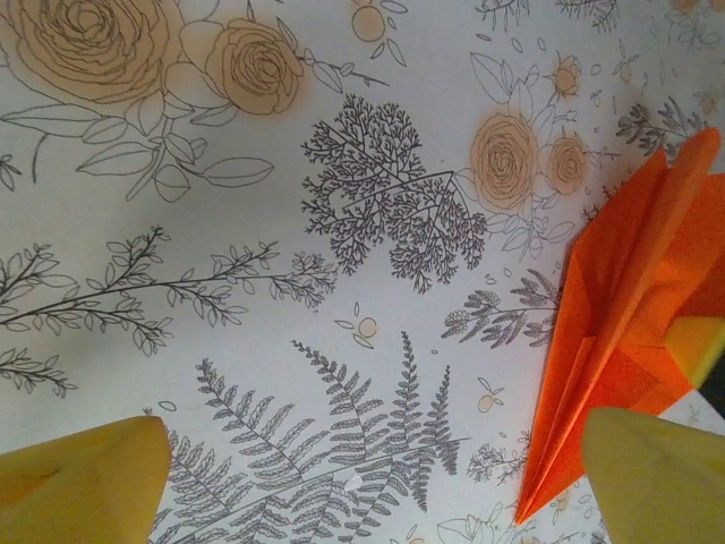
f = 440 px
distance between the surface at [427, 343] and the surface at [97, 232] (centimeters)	11.7
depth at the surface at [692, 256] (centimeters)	21.6
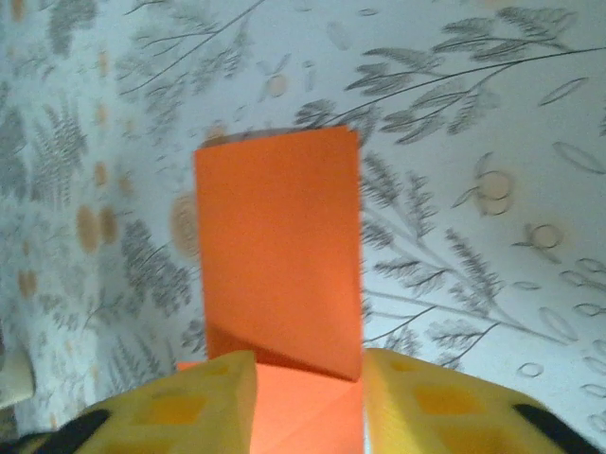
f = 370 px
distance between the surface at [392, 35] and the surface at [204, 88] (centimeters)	10.5
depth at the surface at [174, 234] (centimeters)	22.4
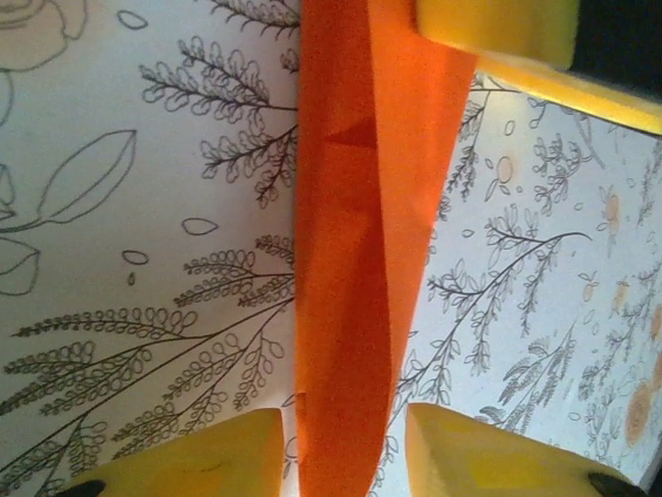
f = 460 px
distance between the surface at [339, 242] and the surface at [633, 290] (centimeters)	21.2
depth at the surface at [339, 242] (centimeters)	10.1
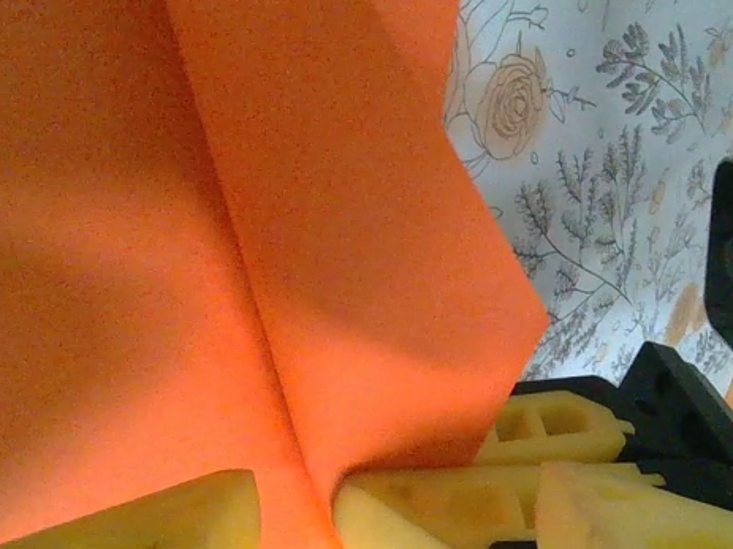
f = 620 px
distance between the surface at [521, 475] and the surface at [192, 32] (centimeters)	10.1
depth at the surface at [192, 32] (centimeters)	8.9
